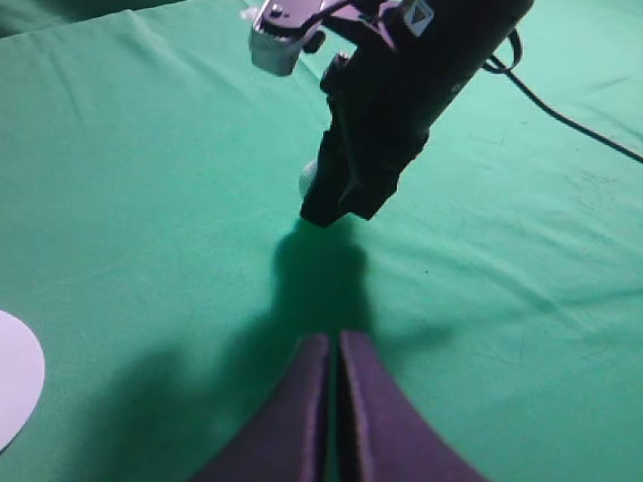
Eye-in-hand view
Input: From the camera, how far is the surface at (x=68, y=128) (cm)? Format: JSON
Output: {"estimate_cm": 50.0}
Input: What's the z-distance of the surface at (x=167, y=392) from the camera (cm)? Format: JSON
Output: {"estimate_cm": 33.6}
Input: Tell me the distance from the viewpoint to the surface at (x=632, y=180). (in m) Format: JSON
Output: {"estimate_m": 0.471}
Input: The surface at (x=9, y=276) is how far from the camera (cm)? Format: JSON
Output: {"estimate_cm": 39.0}
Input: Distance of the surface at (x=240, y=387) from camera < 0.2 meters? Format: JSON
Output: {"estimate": false}
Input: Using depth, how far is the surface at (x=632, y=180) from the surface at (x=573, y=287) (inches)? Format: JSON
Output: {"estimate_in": 5.6}
